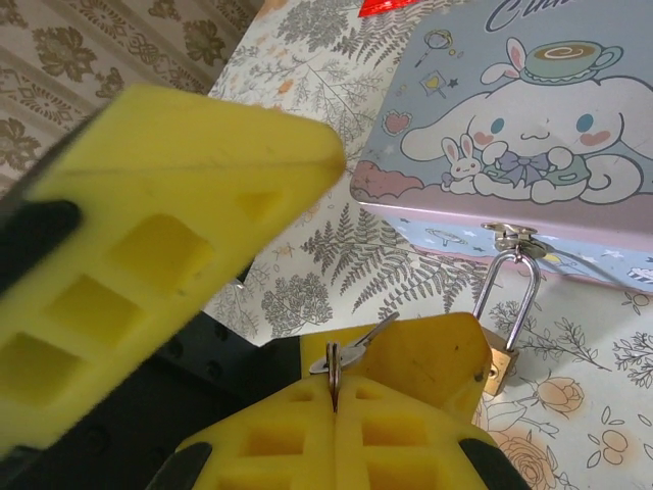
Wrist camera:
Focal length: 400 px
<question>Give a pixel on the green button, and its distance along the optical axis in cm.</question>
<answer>Not in this picture</answer>
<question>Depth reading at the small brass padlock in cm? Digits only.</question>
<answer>19.2</answer>
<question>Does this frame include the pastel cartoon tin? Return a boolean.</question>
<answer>True</answer>
